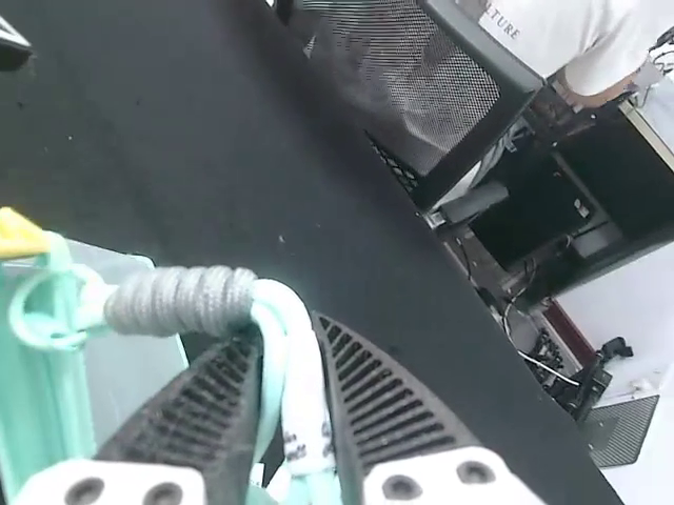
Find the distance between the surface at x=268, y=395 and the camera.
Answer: 10.8 cm
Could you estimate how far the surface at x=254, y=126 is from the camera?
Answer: 49.3 cm
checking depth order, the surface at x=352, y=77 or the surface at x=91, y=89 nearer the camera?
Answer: the surface at x=91, y=89
